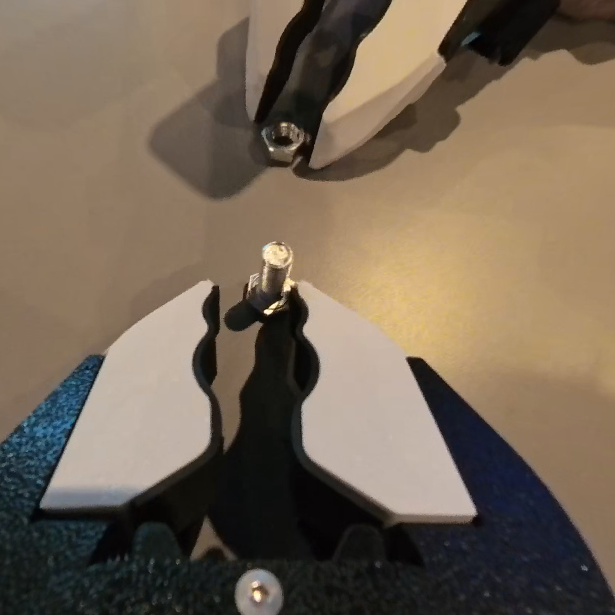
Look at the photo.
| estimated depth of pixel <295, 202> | 16.7 centimeters. |
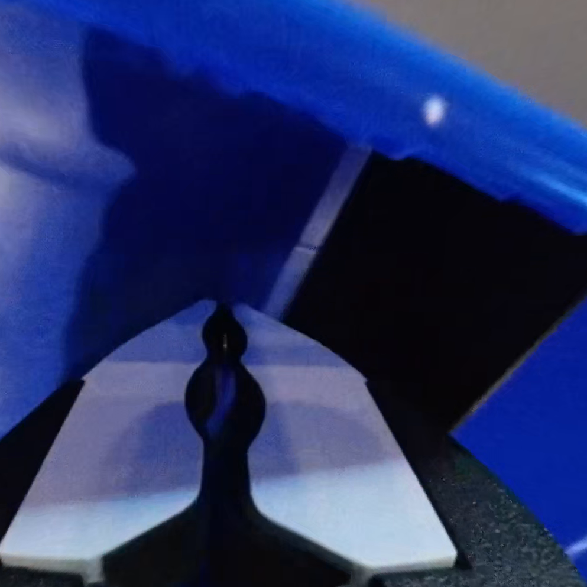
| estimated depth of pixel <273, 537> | 6.4 centimeters. |
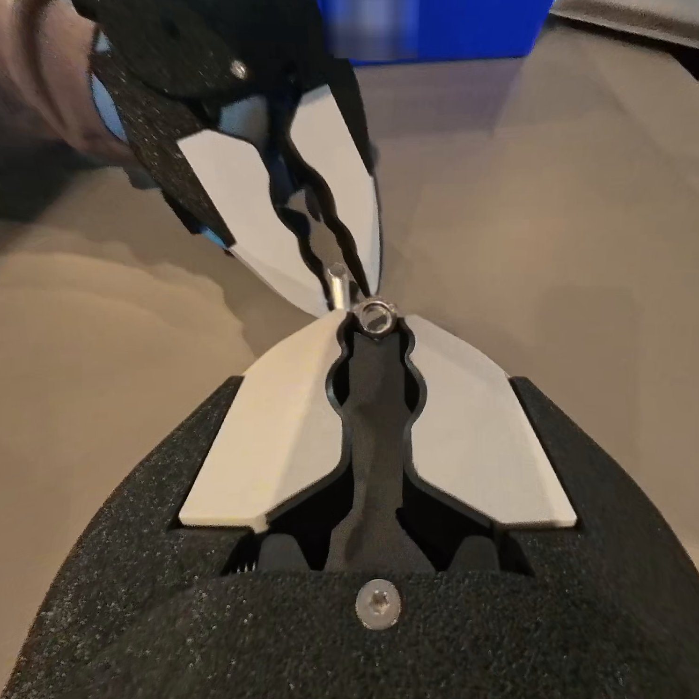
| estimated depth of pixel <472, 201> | 23.1 centimeters. |
